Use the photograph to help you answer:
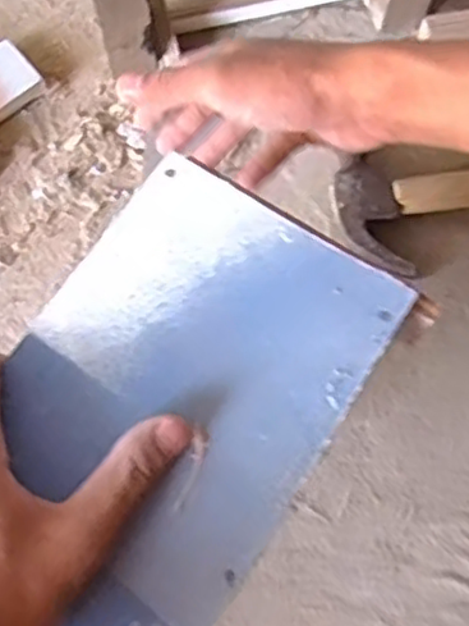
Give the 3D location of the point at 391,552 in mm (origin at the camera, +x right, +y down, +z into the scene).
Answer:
(107, 159, 588)

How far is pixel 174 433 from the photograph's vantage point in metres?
0.34

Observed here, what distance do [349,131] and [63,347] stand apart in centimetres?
16.8

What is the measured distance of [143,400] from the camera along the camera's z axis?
35.8 cm

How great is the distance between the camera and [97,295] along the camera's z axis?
1.213 feet

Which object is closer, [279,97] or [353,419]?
[279,97]

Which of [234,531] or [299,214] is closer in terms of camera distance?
[234,531]

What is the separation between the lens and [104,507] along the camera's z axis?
32.8cm

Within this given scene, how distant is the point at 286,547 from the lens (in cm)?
58.7

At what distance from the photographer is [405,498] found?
0.60 metres

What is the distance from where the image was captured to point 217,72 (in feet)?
1.19

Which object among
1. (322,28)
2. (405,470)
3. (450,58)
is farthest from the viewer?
(322,28)

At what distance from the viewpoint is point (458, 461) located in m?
0.60

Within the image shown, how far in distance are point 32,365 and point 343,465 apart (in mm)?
302

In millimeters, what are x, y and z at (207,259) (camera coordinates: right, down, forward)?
(-12, -25, 373)

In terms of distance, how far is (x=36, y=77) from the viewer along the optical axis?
2.112ft

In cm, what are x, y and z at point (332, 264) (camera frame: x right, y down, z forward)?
(4.5, -2.3, 37.2)

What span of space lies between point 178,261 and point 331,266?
0.07 metres

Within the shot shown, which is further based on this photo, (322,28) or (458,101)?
(322,28)

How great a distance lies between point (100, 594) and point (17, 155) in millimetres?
407

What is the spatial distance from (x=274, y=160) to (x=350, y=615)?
31.0cm

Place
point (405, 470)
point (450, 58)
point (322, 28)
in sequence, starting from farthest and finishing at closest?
point (322, 28), point (405, 470), point (450, 58)

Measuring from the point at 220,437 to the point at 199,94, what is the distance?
15.6 cm
